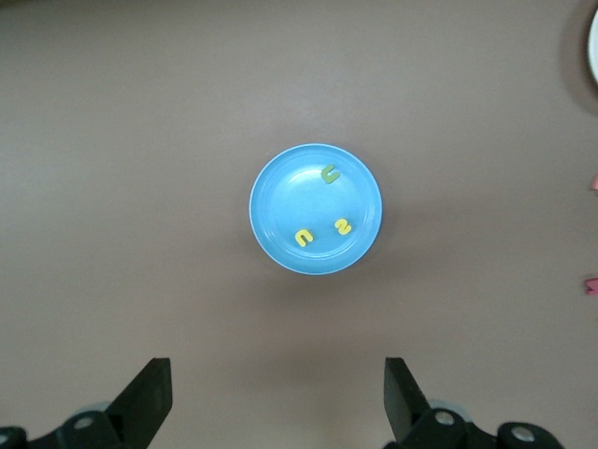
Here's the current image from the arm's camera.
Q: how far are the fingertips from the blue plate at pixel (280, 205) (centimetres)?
Approximately 40.6 cm.
